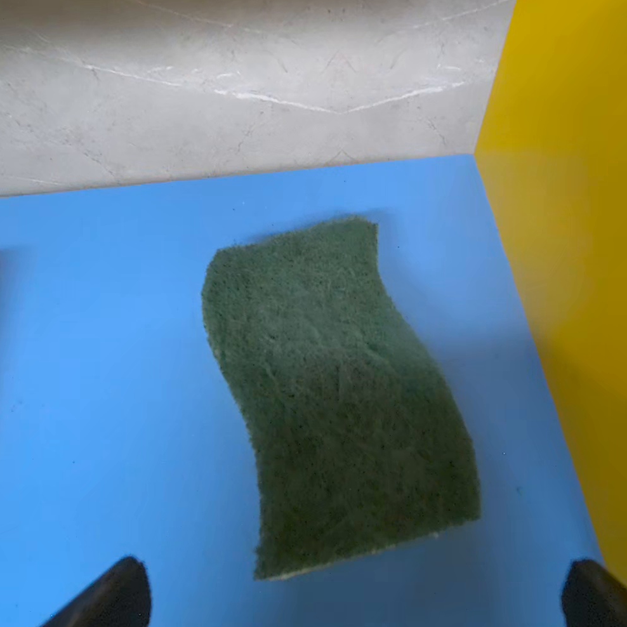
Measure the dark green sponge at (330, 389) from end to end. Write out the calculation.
Real size ~ 11.1 cm
Edges: (287, 231), (375, 553)
Apparent size = sqrt((375 - 287)**2 + (553 - 231)**2) = 334 px
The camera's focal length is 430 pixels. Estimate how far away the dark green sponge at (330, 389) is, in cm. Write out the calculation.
Depth = focal length * real size / apparent size = 430 * 11.1 / 334 = 14.3 cm
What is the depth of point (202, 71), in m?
0.333
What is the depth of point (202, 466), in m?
0.151
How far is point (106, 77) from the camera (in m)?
0.334
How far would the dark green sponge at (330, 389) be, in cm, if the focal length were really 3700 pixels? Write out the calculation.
Depth = focal length * real size / apparent size = 3700 * 11.1 / 334 = 123.0 cm
